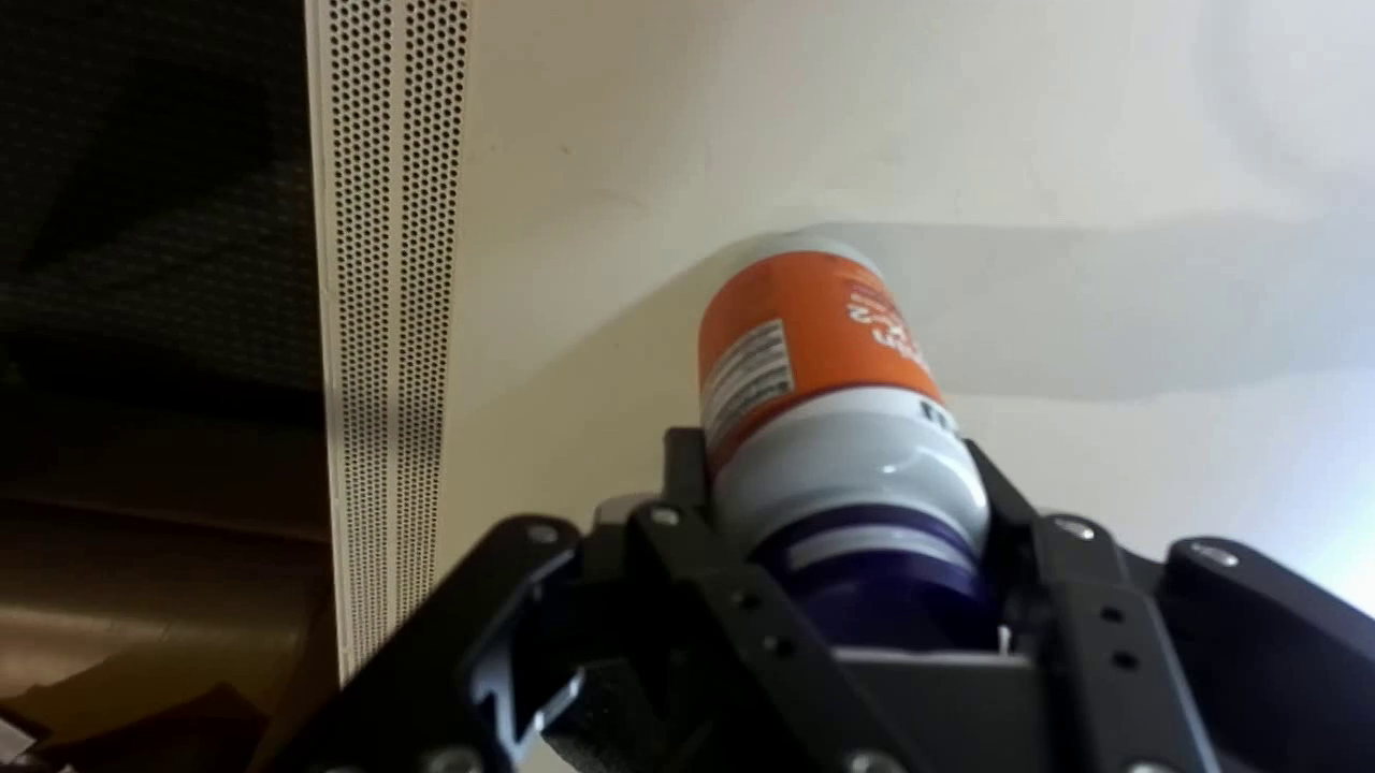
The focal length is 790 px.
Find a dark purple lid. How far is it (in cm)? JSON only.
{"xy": [897, 585], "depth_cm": 11.7}
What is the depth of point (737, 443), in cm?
14.7
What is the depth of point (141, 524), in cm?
108.1
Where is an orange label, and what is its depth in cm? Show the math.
Location: (834, 322)
Edge pixels: (699, 376), (899, 315)
Size in pixels = √((899 − 699)² + (376 − 315)²) = 209 px
Physical size ≈ 4.6 cm
Distance from the camera = focal length × physical size / size in pixels = 790 × 4.6 / 209 = 17.4 cm
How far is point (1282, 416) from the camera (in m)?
0.232
